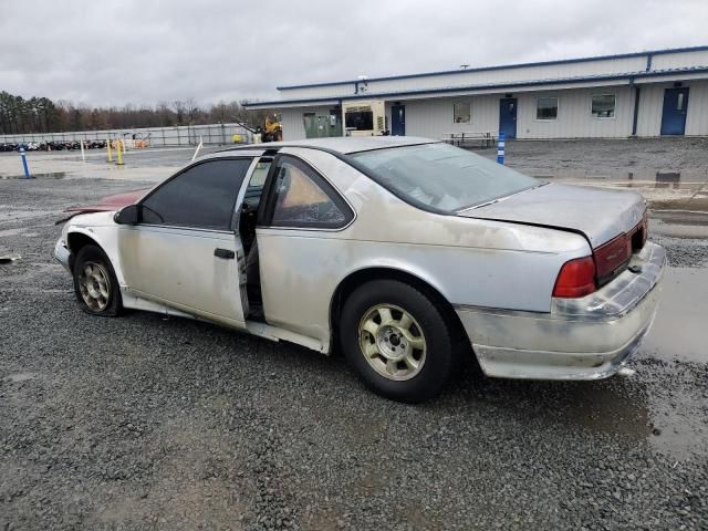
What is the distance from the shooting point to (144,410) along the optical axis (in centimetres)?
353

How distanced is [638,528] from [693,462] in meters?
0.66

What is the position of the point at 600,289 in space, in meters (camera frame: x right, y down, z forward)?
(1.26, 0.12, 2.95)

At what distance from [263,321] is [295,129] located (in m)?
39.5

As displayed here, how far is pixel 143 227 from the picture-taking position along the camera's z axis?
15.1ft

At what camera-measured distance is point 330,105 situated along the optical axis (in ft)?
128

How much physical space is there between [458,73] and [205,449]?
3479 centimetres

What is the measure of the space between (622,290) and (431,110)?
34532 mm

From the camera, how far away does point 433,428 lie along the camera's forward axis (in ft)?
10.5

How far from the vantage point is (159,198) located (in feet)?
15.0

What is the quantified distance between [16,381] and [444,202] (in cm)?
318

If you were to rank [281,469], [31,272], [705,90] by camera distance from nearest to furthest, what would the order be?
1. [281,469]
2. [31,272]
3. [705,90]

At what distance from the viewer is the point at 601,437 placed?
3062 mm

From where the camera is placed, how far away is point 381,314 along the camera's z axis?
3.39 meters

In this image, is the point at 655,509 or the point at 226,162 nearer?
the point at 655,509

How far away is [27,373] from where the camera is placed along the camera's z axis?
4.14 metres

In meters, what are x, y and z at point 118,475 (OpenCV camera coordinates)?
(-1.18, 1.05, 2.89)

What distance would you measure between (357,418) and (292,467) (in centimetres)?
56

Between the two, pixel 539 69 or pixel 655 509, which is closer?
pixel 655 509

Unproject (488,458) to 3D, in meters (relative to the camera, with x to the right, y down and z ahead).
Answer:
(0.68, 0.98, 2.93)

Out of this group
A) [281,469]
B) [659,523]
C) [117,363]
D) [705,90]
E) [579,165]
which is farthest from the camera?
[705,90]

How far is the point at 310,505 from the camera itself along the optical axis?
2617mm

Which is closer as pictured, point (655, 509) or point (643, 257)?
point (655, 509)
